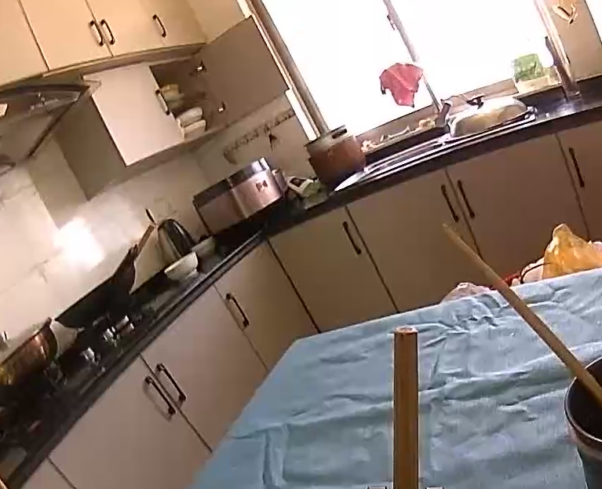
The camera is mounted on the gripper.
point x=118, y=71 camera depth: 181.5 cm
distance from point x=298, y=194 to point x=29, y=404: 139.4 cm
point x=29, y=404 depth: 119.4 cm
